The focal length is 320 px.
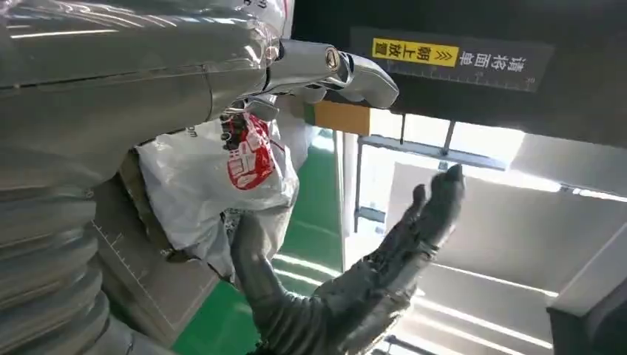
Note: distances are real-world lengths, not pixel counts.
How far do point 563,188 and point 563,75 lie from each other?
3.382m

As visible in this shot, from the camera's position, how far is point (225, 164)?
0.726 ft

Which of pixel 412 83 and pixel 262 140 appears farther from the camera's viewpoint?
pixel 412 83

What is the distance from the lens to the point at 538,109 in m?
0.313

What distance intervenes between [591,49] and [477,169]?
10.387 feet

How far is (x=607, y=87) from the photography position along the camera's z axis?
0.918 feet

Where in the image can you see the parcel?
(214,173)

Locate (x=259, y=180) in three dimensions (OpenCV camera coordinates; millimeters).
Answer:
(-45, 1, 243)

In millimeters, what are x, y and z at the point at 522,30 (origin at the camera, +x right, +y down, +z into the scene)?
(181, -132, 278)

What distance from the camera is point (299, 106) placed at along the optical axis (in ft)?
1.579

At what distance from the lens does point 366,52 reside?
13.53 inches

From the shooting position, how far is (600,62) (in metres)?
0.270

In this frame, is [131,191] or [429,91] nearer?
[131,191]

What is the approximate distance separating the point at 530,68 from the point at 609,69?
0.191ft

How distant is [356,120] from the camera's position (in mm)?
544

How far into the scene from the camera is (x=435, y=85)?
0.338 metres

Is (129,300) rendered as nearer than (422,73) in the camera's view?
Yes

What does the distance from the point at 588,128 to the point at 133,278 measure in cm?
42.9
